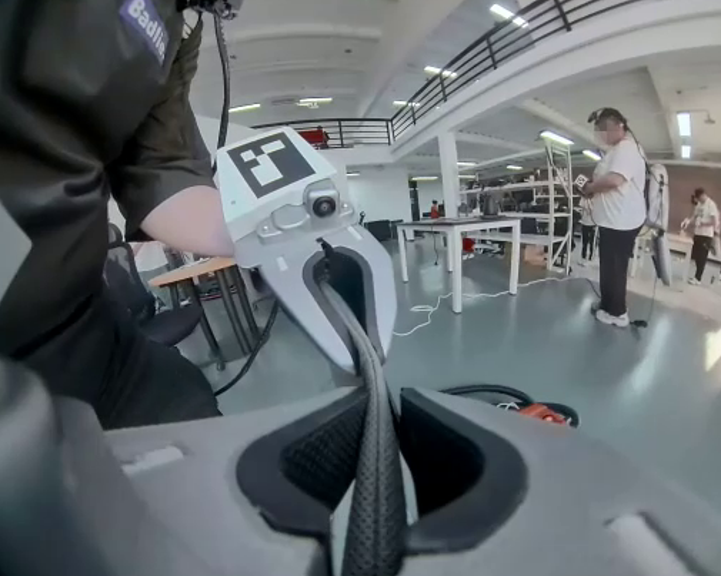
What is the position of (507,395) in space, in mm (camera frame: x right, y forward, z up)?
(619, 751, -475)

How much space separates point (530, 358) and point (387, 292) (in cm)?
121.7

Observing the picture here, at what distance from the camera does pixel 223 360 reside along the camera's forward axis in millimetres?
1406

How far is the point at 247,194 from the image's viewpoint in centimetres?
14.9

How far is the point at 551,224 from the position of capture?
1.924 meters

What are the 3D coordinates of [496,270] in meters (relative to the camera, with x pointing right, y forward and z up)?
(1.693, 2.381, 0.215)

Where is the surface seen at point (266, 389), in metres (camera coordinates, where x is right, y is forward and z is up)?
(-0.524, 1.098, -0.560)

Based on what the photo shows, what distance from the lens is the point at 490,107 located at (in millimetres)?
2035

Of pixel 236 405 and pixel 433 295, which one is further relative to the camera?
pixel 433 295

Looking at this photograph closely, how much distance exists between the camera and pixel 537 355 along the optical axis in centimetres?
92.7

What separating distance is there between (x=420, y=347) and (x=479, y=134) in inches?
192.05

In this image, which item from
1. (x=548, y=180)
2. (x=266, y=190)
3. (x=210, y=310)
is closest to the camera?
(x=266, y=190)

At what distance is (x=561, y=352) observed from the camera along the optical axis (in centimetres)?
87.5

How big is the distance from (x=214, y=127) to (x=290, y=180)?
4457mm

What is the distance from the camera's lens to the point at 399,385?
38.93 inches

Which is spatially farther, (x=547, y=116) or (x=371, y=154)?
(x=371, y=154)

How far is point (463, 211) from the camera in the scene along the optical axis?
3.422 metres

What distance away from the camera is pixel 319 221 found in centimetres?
18.4

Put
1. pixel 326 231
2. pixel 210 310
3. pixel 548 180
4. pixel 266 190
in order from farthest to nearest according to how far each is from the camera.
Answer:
pixel 210 310 → pixel 548 180 → pixel 326 231 → pixel 266 190

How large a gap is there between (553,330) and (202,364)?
2.422 metres

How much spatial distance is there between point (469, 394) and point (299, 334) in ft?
4.156

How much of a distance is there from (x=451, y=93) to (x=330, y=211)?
4.754 meters
